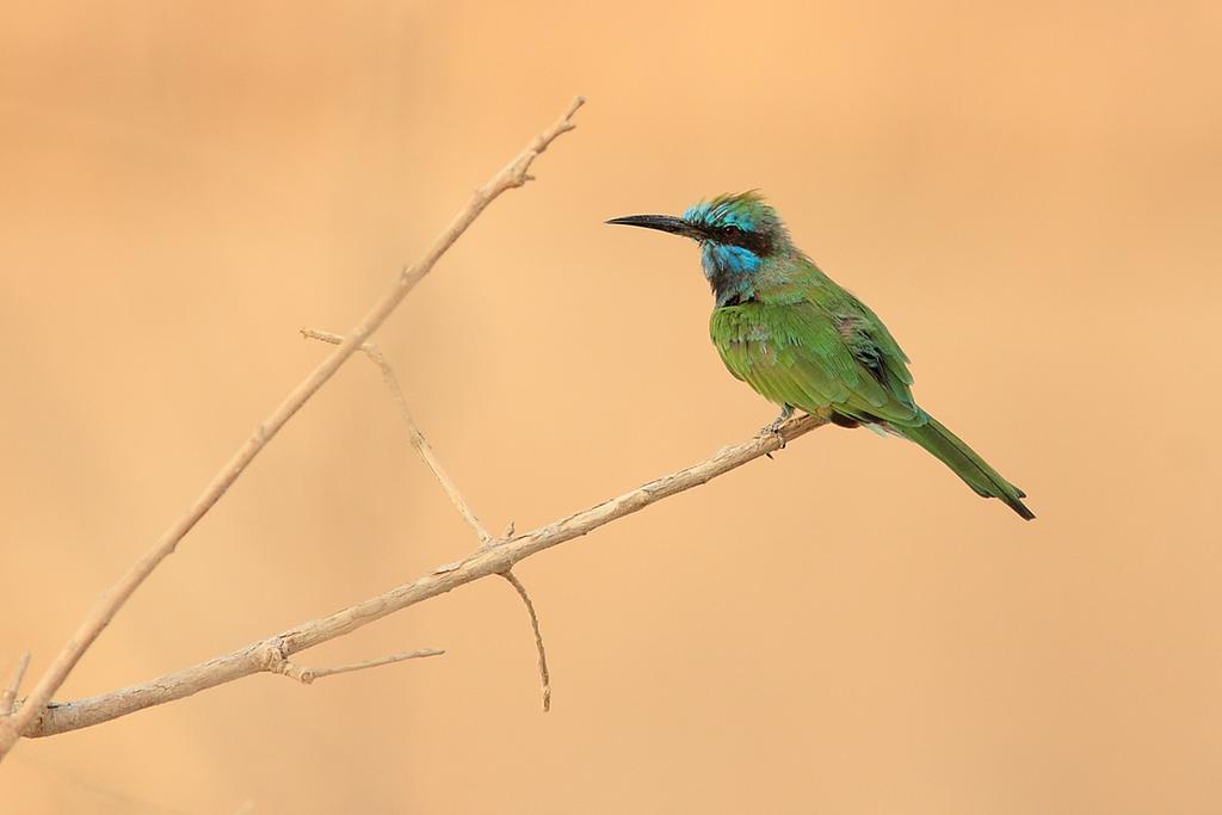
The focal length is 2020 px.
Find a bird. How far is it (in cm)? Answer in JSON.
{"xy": [809, 334], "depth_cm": 65.2}
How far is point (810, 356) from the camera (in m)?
0.639
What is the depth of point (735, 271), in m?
0.699
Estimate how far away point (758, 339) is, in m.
0.660
